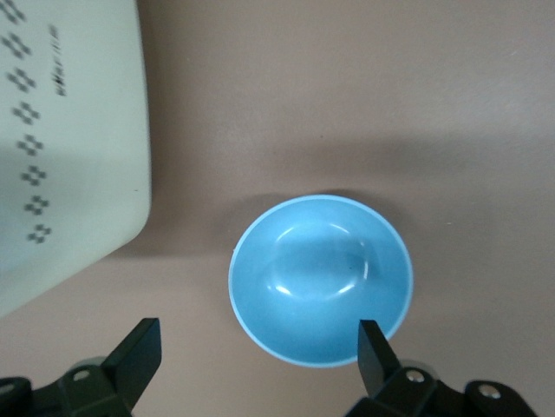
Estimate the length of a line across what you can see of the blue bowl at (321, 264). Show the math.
Actual span ≈ 13.3 cm
Opposite edges: (245, 329), (394, 230)
Span in pixels = √((394 − 245)² + (329 − 230)²) = 179 px
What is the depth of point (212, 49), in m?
0.27
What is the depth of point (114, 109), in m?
0.20
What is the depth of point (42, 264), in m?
0.15
